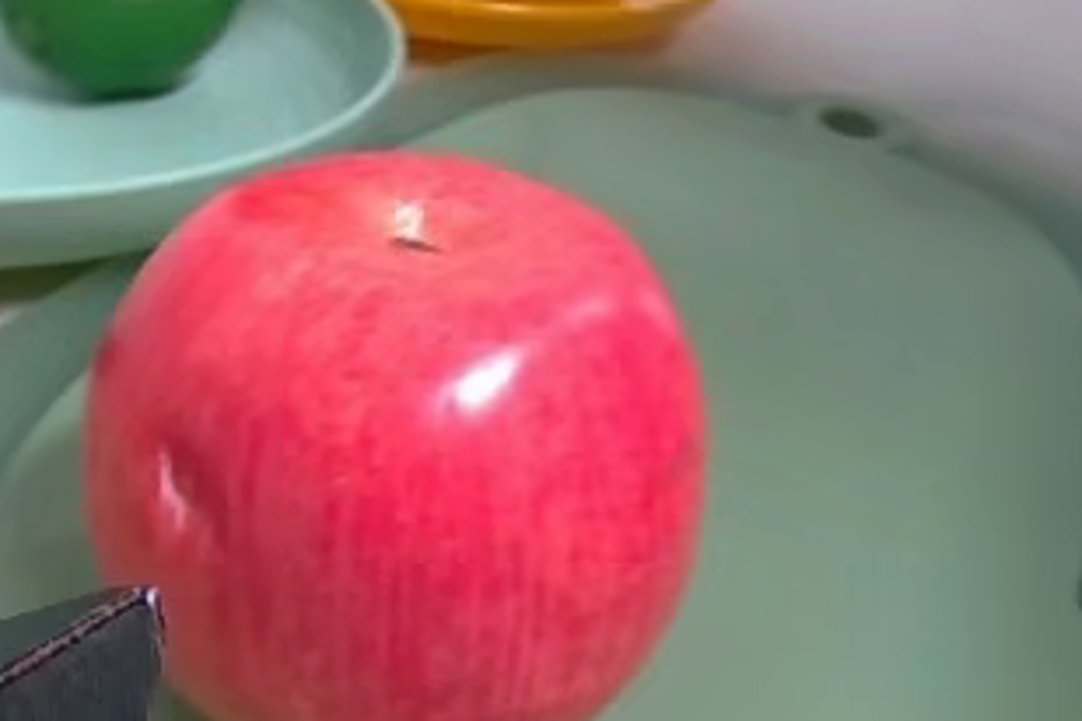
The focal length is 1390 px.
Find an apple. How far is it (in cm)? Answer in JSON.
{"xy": [393, 393], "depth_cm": 14.2}
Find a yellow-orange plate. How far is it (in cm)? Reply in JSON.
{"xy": [456, 15], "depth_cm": 37.2}
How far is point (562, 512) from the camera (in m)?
0.148
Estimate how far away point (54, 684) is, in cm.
8.2
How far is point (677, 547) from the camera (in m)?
0.165
